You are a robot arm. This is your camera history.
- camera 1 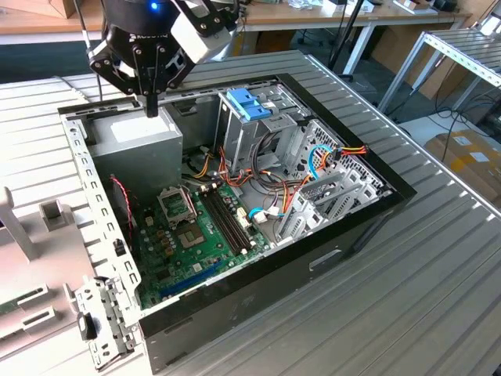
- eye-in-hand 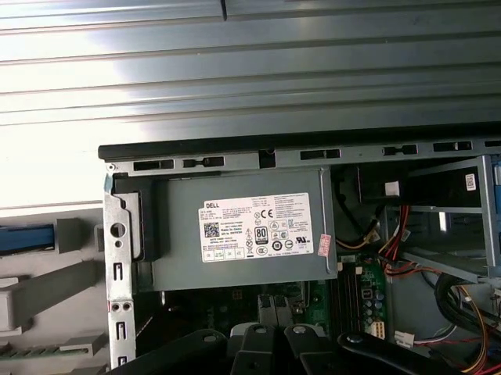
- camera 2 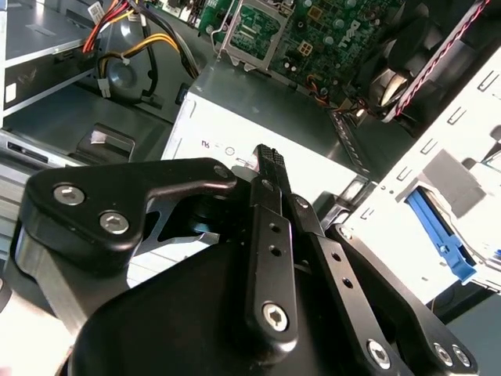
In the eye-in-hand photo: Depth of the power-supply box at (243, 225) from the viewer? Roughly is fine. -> 22 cm
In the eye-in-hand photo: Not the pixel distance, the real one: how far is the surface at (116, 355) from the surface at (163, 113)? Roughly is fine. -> 27 cm
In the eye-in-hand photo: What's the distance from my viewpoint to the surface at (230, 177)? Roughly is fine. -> 22 cm
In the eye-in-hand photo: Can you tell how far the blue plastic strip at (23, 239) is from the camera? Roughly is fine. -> 29 cm
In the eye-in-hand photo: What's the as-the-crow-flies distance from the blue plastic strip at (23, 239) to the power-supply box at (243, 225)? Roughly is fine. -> 22 cm
